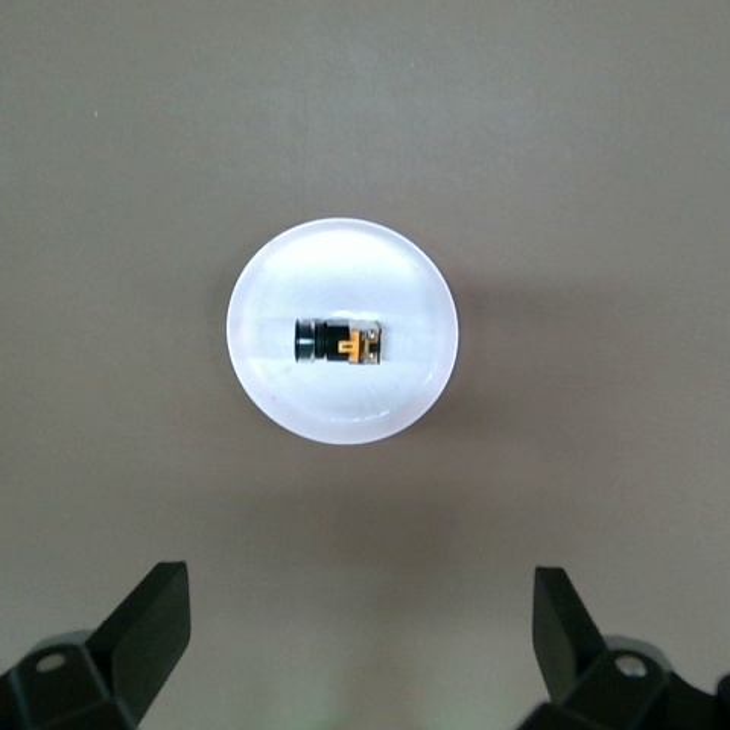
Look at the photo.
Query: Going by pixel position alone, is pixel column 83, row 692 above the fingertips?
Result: no
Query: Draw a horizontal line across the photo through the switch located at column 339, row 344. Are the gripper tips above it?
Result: no
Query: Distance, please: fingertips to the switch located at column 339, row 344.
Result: 0.302 m
